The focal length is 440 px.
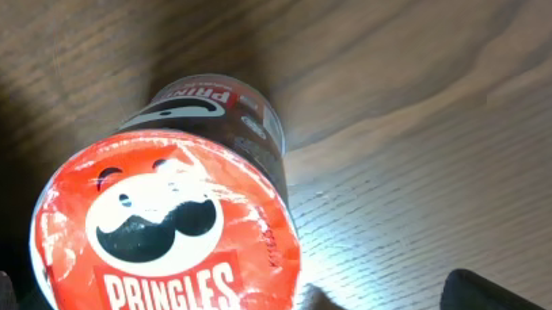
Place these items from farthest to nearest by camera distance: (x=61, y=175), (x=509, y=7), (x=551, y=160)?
(x=551, y=160), (x=509, y=7), (x=61, y=175)

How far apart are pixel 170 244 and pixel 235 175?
25 mm

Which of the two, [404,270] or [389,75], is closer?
[389,75]

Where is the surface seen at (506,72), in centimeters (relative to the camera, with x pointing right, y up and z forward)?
(9.6, 3.5, 19.7)

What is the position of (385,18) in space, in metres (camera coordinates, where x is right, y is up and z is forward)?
(0.045, 0.057, 0.189)

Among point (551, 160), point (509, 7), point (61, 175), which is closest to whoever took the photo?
point (61, 175)

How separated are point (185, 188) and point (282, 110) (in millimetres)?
104

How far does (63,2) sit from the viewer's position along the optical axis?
183 millimetres

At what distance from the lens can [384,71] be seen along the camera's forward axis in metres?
0.196

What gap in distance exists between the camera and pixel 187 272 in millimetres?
109

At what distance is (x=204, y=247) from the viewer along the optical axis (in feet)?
0.353

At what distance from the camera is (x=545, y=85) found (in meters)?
0.199

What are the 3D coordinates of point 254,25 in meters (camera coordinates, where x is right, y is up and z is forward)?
(-0.010, 0.056, 0.189)

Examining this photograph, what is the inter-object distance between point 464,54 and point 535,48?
0.092 ft

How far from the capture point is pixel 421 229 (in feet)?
0.720

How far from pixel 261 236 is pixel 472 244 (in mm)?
152

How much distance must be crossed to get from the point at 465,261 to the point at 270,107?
0.123 metres

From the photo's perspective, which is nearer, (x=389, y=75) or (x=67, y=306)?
(x=67, y=306)

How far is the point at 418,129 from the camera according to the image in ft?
0.670

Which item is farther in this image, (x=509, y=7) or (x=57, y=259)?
(x=509, y=7)

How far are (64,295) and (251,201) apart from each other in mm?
56

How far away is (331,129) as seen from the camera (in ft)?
0.668

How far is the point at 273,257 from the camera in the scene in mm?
108
